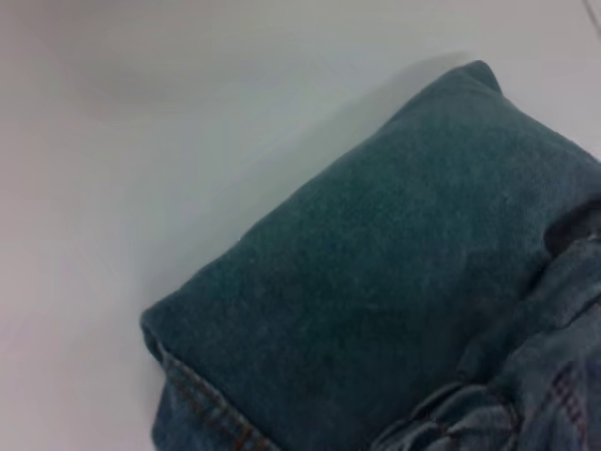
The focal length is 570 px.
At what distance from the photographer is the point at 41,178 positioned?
19.4cm

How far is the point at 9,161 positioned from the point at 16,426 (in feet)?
0.278

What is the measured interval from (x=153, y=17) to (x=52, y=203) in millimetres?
86

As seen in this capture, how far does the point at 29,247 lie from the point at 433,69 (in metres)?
0.202

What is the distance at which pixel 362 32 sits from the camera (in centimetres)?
27.3

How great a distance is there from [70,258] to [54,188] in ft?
0.082

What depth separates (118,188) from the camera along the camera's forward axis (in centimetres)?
20.4

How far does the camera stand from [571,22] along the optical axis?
351 millimetres

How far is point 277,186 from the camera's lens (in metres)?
0.231

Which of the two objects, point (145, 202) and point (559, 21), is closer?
point (145, 202)

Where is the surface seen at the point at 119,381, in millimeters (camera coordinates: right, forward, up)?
(-61, 187, -50)

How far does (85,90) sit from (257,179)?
0.071 meters

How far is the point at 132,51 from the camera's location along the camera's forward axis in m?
0.220

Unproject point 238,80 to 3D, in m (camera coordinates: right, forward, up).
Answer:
(-0.028, 0.236, 0.061)

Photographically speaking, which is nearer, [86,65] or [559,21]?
[86,65]

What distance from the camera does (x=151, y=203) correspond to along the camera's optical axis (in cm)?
20.7

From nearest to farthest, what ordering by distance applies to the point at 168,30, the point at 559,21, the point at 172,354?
the point at 172,354, the point at 168,30, the point at 559,21

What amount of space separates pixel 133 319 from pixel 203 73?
0.333 ft

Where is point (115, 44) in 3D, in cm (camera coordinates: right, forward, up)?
(-7.3, 21.8, 6.9)

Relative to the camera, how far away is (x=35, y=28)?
0.679 ft

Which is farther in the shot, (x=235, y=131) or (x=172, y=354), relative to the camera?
(x=235, y=131)

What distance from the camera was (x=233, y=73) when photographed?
0.775 feet

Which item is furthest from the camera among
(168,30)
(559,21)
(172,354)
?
(559,21)
